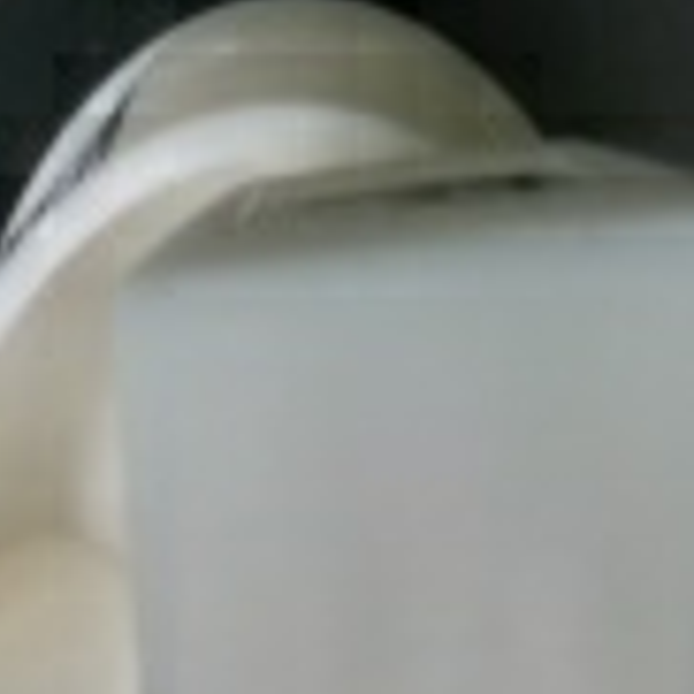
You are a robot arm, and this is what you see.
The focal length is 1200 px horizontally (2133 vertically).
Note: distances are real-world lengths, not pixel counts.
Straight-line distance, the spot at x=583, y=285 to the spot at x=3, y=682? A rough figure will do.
About 9 centimetres.
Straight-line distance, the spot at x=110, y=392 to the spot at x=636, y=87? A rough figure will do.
About 7 centimetres.
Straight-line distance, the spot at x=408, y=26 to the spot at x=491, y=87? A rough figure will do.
About 1 centimetre.
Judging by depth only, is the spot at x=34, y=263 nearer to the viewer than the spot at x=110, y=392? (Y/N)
Y.
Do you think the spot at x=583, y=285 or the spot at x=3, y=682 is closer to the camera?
The spot at x=583, y=285.
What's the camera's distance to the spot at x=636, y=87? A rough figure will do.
About 15 centimetres.
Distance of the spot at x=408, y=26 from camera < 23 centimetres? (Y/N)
Y.
